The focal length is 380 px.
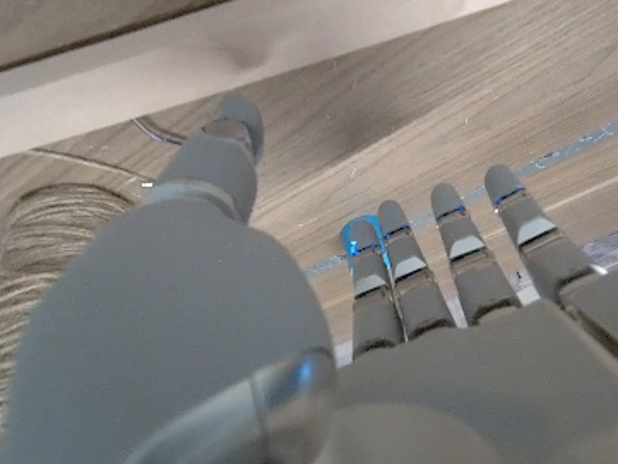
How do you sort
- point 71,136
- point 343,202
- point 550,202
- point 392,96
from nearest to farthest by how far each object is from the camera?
point 71,136 < point 392,96 < point 343,202 < point 550,202

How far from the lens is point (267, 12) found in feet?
0.565

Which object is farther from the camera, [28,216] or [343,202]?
[343,202]

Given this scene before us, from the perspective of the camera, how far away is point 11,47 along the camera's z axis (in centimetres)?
17.7

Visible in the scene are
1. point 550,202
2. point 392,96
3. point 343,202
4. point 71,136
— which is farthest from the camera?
point 550,202

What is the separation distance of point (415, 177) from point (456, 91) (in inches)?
2.91

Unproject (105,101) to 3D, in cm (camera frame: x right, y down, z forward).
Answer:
(-8.9, -5.4, 18.9)

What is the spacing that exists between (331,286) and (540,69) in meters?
0.275

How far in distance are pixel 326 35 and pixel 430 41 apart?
2.27 inches

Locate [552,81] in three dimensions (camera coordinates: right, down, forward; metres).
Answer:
(0.159, -0.090, 0.230)

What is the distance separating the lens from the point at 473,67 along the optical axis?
212 mm

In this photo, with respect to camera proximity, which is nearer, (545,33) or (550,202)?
(545,33)

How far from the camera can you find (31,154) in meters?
0.221

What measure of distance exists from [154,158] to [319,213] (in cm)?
12.1

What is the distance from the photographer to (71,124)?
19.3 cm

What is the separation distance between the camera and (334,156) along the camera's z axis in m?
0.254

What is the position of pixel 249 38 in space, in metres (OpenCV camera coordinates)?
(-0.025, -0.080, 0.181)

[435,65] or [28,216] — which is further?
[28,216]

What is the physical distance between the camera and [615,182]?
354 mm

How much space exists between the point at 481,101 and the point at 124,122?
0.207 m

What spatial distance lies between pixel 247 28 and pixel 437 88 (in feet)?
0.368

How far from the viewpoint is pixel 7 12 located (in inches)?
6.57

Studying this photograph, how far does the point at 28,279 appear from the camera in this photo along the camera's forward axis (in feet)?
0.690
